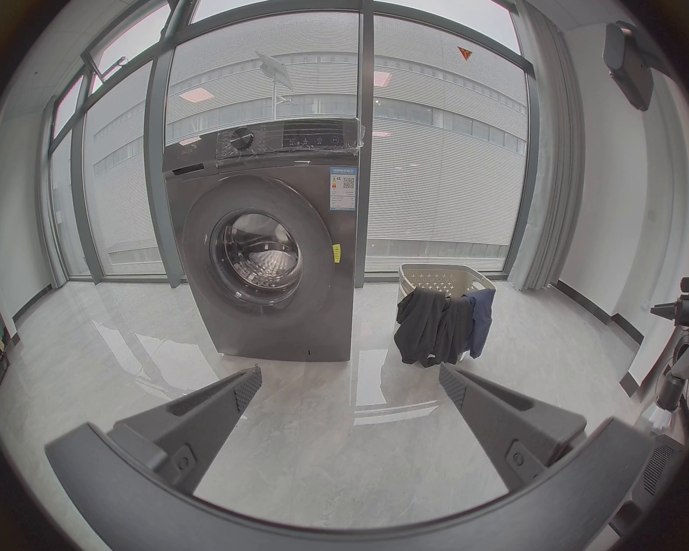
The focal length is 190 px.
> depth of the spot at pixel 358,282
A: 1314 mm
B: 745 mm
A
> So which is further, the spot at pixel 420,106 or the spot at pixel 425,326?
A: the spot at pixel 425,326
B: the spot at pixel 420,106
B
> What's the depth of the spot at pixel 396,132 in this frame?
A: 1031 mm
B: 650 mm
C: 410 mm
A
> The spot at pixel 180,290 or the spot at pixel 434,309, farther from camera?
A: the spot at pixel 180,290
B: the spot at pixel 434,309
A
